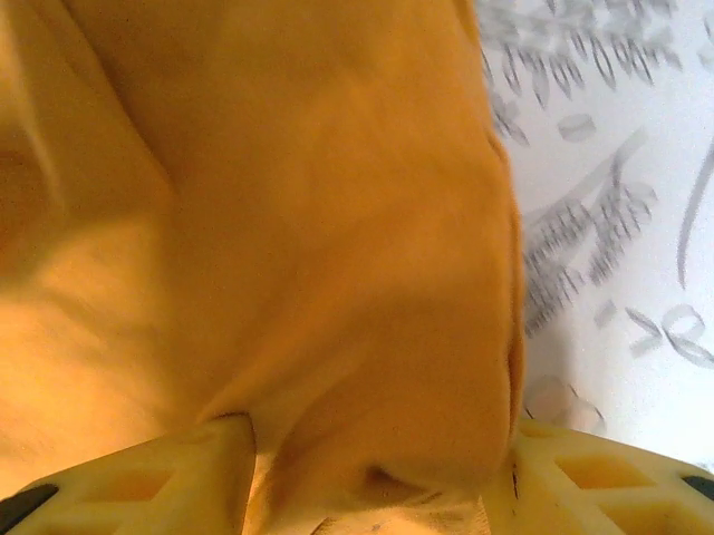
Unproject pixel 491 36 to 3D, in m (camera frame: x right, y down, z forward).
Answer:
(0.023, -0.041, 0.076)

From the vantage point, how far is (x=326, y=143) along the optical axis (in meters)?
0.08

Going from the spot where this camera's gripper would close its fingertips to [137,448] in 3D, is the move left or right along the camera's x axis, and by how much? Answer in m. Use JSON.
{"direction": "left", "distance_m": 0.040}

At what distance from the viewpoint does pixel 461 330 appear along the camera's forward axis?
0.08 meters

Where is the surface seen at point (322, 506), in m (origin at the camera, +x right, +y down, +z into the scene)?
(-0.007, 0.046, 0.084)

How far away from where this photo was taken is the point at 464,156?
0.249 feet

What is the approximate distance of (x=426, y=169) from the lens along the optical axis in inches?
3.02

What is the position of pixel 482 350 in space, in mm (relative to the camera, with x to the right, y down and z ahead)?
(22, 15, 79)

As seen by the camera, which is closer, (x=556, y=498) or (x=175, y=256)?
(x=556, y=498)

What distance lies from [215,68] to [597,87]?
0.224ft

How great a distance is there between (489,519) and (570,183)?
0.07m

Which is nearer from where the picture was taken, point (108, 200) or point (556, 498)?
point (556, 498)

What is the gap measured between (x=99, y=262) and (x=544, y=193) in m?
0.09

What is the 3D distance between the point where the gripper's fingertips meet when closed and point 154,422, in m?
0.05

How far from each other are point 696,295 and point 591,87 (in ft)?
0.15

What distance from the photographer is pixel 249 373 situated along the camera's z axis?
87mm

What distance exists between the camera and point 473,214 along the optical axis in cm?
7.7

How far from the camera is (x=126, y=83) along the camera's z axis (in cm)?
7.9

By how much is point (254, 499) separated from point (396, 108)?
8.5 centimetres

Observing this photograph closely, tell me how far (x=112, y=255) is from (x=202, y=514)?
0.05 metres

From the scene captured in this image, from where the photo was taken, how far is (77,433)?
0.10 meters

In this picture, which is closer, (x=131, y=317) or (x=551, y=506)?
(x=551, y=506)

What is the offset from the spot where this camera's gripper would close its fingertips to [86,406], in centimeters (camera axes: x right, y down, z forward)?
(-6.1, -0.5, 0.1)

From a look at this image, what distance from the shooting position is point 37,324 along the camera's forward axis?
89mm
